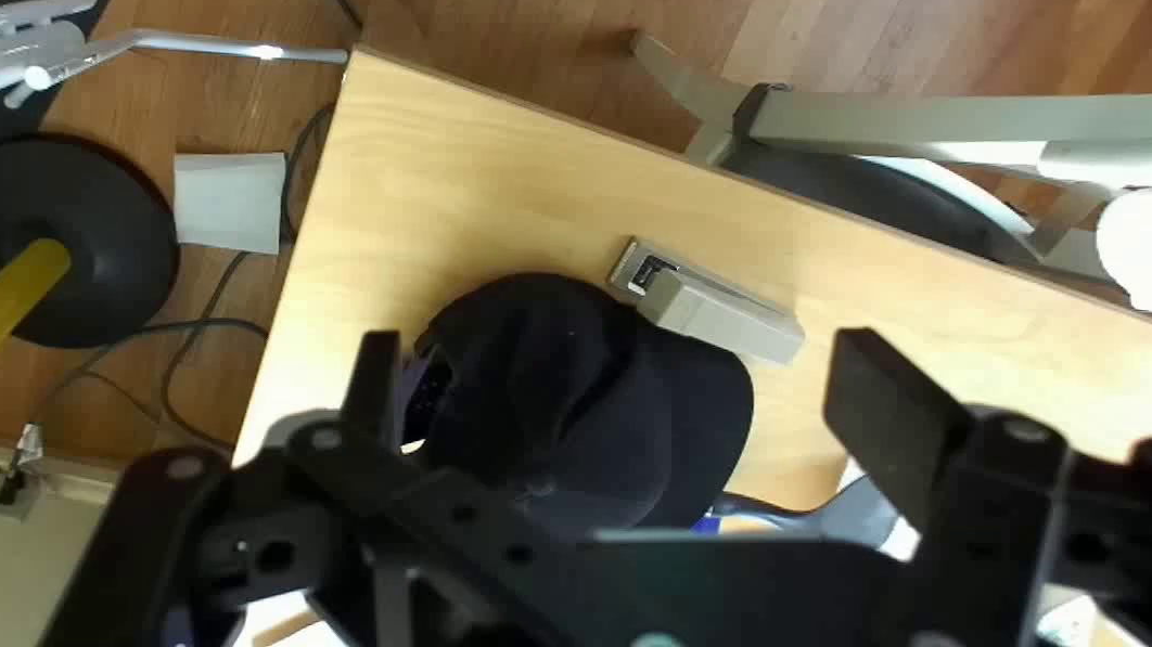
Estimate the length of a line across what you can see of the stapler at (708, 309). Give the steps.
Physical size ≈ 13.4 cm
Edge pixels: (616, 266), (798, 352)
Size in the image = √((798 − 616)² + (352 − 266)²) = 201 px
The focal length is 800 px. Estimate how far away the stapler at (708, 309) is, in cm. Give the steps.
Depth = focal length × physical size ÷ size in the image = 800 × 13.4 ÷ 201 = 53.3 cm
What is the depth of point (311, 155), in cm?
121.7
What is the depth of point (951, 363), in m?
0.598
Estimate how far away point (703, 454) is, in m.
0.561
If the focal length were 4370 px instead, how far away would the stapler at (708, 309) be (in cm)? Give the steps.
Depth = focal length × physical size ÷ size in the image = 4370 × 13.4 ÷ 201 = 291.3 cm
